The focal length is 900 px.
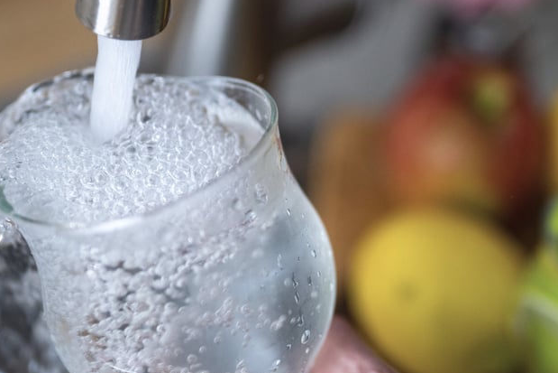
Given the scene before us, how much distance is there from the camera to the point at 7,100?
57 cm

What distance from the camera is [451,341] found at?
415mm

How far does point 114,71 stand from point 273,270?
0.21ft

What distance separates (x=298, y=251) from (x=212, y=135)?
4cm

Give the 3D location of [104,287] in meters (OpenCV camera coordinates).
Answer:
(-0.04, 0.02, 0.22)

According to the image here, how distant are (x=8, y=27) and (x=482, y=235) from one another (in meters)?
0.36

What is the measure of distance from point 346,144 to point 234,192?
1.17ft

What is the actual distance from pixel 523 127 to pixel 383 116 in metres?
0.11

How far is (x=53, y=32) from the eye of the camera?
620 millimetres

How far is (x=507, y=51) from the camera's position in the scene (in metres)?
0.64

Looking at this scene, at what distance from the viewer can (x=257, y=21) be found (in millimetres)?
469

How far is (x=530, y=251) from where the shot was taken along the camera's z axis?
0.52 meters

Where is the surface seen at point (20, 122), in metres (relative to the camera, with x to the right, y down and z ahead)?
(-0.07, -0.02, 0.24)

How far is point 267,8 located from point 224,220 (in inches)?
10.8

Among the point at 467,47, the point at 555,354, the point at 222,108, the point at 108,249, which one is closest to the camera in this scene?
the point at 108,249

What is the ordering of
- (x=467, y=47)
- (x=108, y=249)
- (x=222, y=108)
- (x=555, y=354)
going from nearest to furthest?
1. (x=108, y=249)
2. (x=222, y=108)
3. (x=555, y=354)
4. (x=467, y=47)

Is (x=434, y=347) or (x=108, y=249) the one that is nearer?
(x=108, y=249)

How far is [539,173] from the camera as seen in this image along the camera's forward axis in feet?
1.76

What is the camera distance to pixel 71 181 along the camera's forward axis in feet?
0.75

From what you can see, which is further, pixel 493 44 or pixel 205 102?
pixel 493 44

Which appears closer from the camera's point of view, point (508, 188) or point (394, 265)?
point (394, 265)

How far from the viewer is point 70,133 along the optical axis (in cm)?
24

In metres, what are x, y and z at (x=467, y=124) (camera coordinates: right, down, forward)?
(0.11, -0.04, 0.53)
